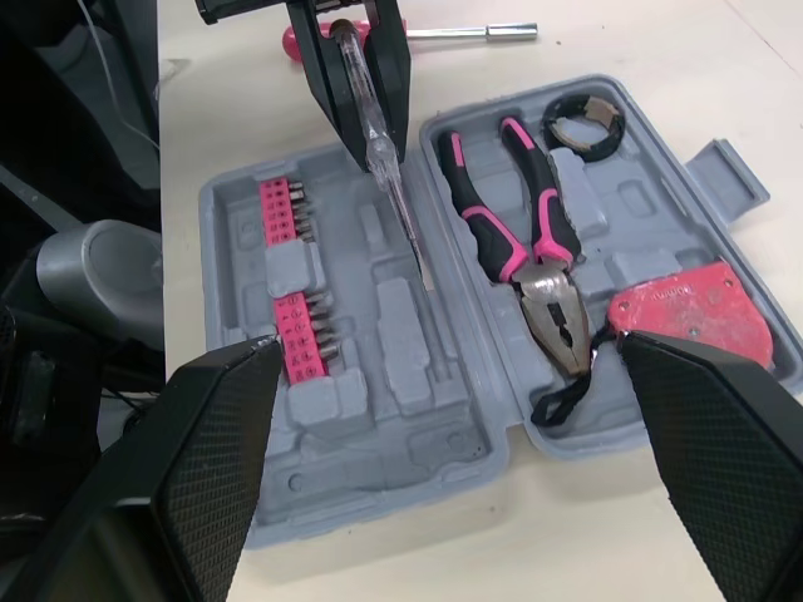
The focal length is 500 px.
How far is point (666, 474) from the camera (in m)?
0.085
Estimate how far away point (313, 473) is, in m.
0.210
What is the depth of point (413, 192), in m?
0.264
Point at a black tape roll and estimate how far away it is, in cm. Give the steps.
Position in the image: (579, 105)
Opposite edges: (544, 112), (621, 139)
Size in the image = √((621 − 544)² + (139 − 112)²) = 82 px
Physical size ≈ 4.5 cm
Distance = focal length × physical size / size in the image = 500 × 4.5 / 82 = 27.4 cm
